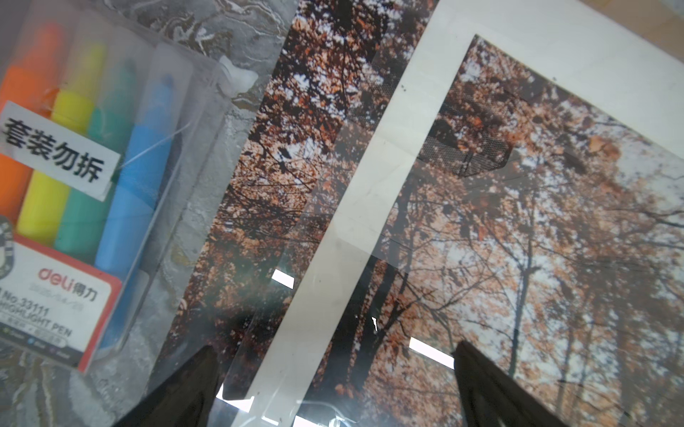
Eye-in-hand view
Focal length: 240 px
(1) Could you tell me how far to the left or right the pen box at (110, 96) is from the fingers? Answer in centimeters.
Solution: 9.7 centimeters to the left, roughly.
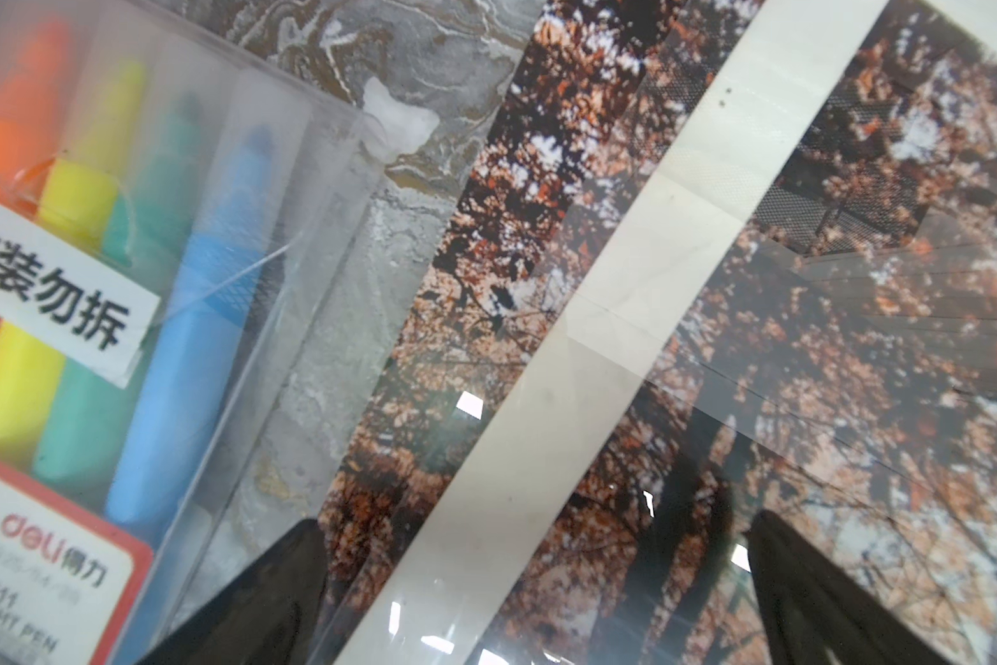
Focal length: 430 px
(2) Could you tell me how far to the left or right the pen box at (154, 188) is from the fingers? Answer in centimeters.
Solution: 8.2 centimeters to the left, roughly.
